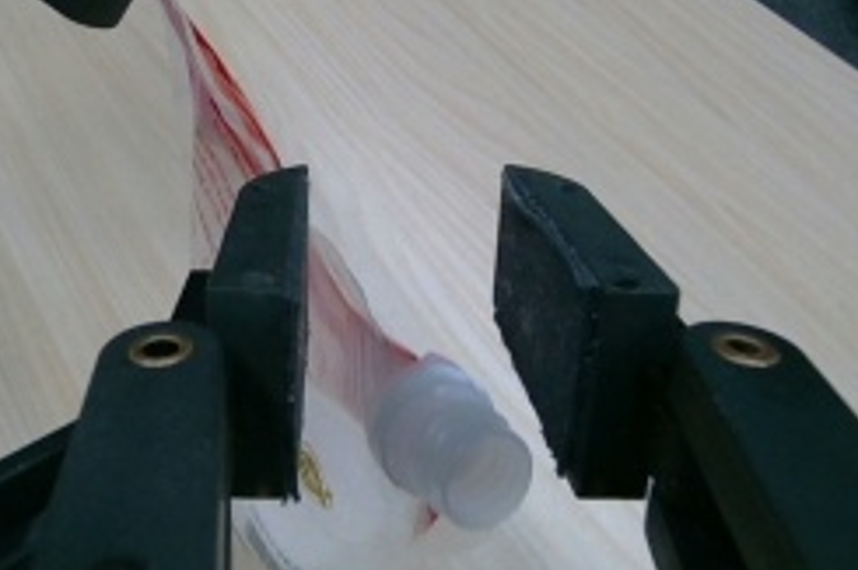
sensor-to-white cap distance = 0.107 m
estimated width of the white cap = 0.024 m
